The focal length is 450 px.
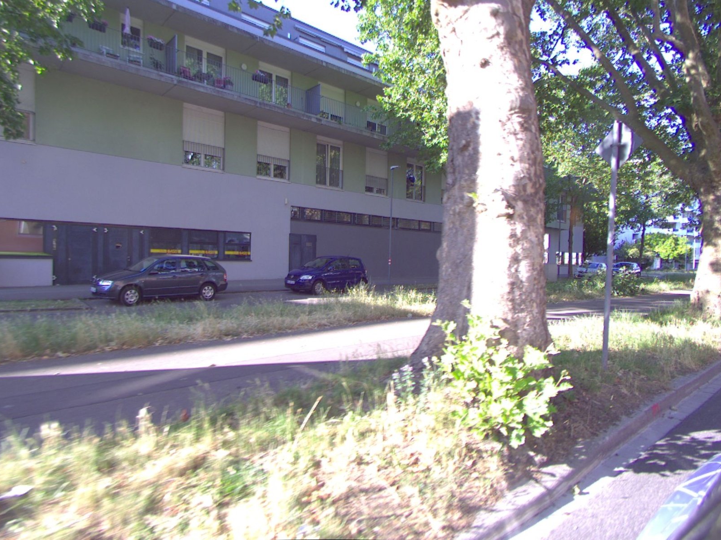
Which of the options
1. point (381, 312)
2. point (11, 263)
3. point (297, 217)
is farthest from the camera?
point (297, 217)

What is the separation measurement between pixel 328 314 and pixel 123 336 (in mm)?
3807

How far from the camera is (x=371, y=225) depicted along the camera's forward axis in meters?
27.6

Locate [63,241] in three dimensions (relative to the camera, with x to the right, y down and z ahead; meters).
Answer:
(-11.40, -1.03, 16.46)

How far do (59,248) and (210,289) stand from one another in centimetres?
693

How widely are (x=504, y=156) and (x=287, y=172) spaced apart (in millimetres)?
20742

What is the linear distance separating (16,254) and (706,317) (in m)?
20.7

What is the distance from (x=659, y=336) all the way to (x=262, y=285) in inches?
576

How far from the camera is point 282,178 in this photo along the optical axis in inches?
914

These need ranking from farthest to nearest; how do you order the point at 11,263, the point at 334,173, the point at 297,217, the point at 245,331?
the point at 334,173, the point at 297,217, the point at 11,263, the point at 245,331

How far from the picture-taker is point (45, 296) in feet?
41.4

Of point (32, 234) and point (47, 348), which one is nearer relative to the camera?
point (47, 348)

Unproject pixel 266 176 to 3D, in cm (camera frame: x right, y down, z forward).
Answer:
(-483, -461, 2250)

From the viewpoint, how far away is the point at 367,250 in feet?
90.3

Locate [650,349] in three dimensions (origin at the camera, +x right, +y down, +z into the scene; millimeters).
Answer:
(4289, 1146, 6956)

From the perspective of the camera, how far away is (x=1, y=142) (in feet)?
49.2

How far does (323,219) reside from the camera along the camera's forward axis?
2504 cm

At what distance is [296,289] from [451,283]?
1473cm

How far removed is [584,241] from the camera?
163 feet

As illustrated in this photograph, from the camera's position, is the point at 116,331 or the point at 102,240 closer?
the point at 116,331

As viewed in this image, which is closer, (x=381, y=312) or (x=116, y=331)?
(x=116, y=331)

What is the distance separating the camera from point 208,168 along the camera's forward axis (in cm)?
2033

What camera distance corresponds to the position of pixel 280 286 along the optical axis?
61.1ft
